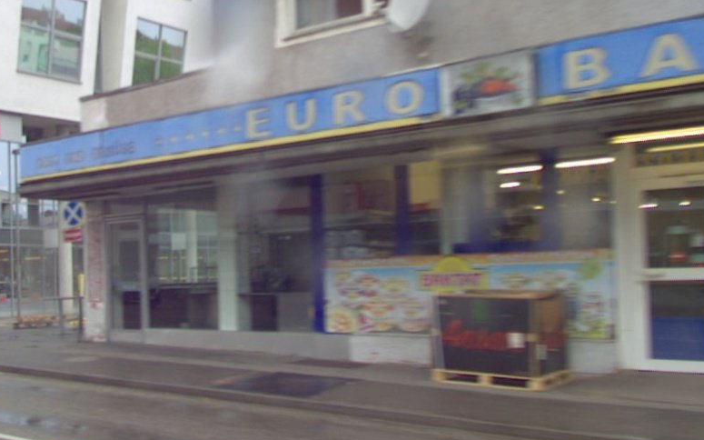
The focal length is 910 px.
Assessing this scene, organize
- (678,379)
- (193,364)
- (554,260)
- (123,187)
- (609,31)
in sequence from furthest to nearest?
(123,187)
(193,364)
(554,260)
(678,379)
(609,31)

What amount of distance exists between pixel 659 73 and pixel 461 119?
1881 millimetres

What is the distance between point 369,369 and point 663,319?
3337 mm

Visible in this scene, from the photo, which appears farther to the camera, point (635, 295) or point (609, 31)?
point (635, 295)

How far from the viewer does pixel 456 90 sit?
1044cm

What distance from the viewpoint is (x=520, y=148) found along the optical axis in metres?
11.6

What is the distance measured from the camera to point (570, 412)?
35.9ft

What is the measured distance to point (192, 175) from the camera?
12.3 meters

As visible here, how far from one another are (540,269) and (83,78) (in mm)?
25309

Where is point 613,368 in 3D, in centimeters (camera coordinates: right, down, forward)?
(279, 161, 1096)

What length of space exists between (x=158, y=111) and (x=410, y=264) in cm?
514

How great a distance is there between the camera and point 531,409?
367 inches

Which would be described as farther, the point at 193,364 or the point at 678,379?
the point at 193,364

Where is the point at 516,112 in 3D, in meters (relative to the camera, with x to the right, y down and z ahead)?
(1.61, -1.07, 10.04)

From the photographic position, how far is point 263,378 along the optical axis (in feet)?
36.0

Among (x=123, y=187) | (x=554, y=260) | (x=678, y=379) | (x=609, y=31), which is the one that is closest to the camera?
(x=609, y=31)

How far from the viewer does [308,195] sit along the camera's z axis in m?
13.2

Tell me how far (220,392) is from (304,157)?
10.0 ft

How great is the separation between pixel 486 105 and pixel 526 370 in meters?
2.79

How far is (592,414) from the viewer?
10935 mm

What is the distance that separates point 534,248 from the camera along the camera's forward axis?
37.8ft

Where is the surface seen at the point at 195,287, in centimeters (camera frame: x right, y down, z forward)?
(-251, 106, 1453)
